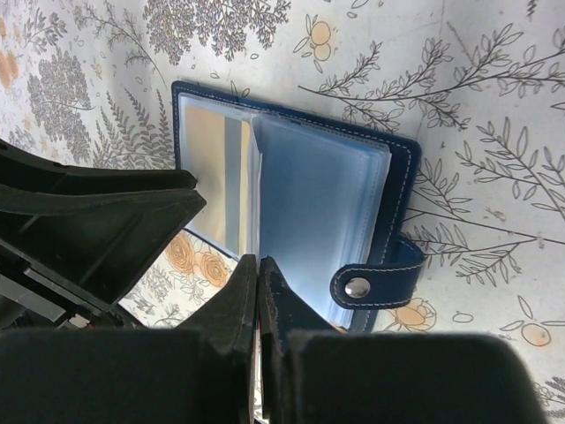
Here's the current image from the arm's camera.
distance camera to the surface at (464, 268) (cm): 16
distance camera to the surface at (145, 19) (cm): 24
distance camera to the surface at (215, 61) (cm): 21
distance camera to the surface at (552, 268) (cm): 14
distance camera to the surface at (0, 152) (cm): 20
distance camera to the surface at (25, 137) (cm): 46
